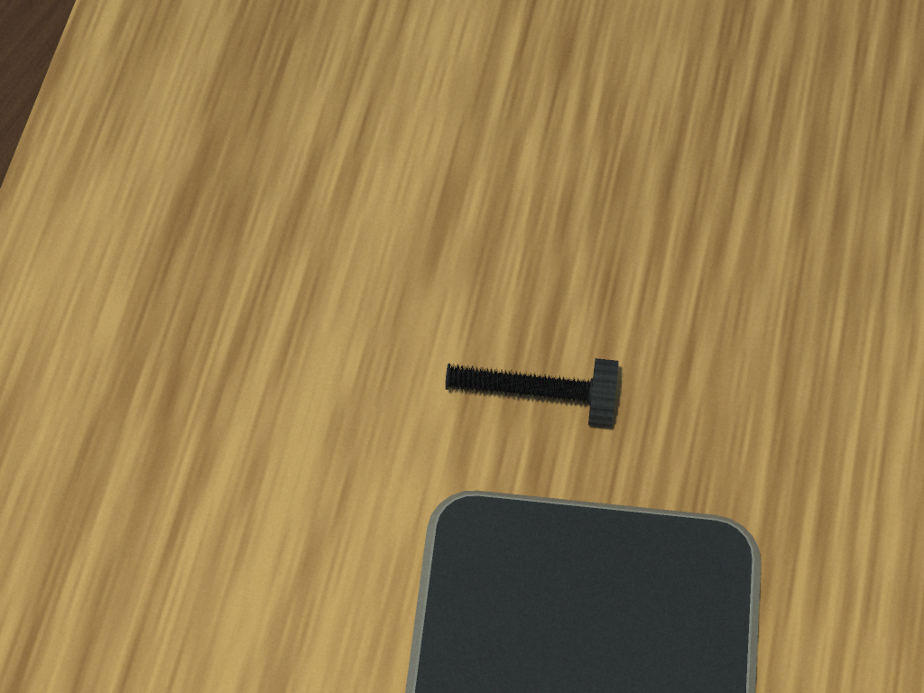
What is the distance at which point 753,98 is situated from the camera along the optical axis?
470 millimetres

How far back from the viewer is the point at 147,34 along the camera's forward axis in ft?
1.571

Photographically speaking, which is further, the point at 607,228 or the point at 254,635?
the point at 607,228

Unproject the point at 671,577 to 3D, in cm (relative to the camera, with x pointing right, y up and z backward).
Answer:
(4.2, -4.7, -40.2)

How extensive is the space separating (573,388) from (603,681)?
65 millimetres

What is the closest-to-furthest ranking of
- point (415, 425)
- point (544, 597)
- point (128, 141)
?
point (544, 597) → point (415, 425) → point (128, 141)

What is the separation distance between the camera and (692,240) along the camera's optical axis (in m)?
0.451

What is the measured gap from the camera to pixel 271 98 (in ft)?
1.541

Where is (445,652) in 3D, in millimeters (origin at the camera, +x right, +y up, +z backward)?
(-3, -61, -394)

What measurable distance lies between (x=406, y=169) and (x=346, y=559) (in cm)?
9.8

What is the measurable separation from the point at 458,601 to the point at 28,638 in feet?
0.289

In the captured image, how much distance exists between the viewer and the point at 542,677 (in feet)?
1.285

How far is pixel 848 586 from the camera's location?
0.410 meters

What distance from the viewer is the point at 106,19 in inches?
18.93

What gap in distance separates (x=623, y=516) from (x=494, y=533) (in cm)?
2.7

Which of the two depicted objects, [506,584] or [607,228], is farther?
[607,228]

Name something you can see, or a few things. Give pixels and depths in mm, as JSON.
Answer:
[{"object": "bolt", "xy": [545, 386], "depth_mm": 422}]

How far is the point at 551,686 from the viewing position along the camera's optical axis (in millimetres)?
391
